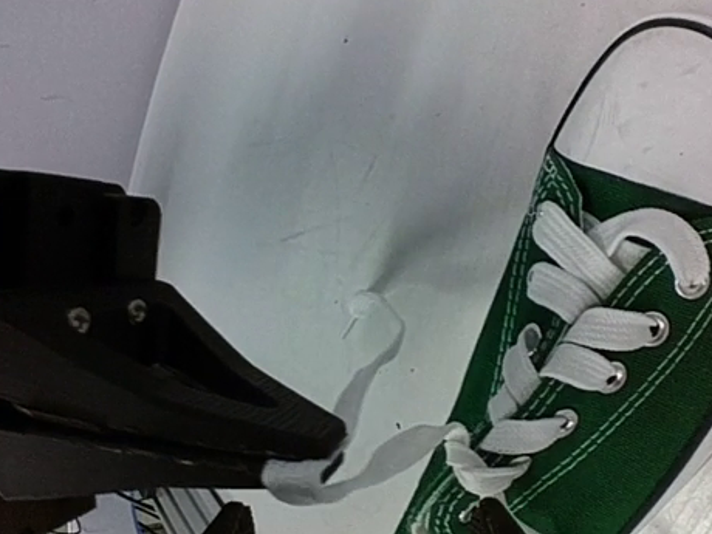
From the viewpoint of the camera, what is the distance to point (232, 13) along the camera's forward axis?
16.25 inches

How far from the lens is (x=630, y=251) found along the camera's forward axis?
0.416 ft

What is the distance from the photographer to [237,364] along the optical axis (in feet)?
0.41

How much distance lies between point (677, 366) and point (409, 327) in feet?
0.44

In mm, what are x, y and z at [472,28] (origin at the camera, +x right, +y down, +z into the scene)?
(54, -109, 224)

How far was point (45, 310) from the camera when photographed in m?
0.10

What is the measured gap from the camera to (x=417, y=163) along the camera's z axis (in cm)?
24.6

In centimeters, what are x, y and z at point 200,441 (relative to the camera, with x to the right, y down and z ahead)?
(-3.0, 3.4, 9.7)

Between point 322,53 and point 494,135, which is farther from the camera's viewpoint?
point 322,53

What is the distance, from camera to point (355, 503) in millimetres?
260

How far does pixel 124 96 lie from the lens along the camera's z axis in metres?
0.54

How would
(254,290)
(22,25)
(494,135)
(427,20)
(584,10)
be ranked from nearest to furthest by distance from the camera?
(584,10)
(494,135)
(427,20)
(254,290)
(22,25)

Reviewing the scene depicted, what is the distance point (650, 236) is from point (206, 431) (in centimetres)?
11.2

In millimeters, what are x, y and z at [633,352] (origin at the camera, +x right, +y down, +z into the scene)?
(74, 23, 128)

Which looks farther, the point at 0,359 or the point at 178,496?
the point at 178,496

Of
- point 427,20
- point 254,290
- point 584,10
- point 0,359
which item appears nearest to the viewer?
point 0,359

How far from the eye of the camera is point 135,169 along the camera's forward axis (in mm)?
565

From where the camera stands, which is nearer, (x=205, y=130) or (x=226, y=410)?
(x=226, y=410)

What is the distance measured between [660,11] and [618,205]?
0.298ft

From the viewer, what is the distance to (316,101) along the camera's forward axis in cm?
31.0

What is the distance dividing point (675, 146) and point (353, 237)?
17.8 cm

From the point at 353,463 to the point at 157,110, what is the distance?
1.434 feet

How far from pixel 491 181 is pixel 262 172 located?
0.18 meters
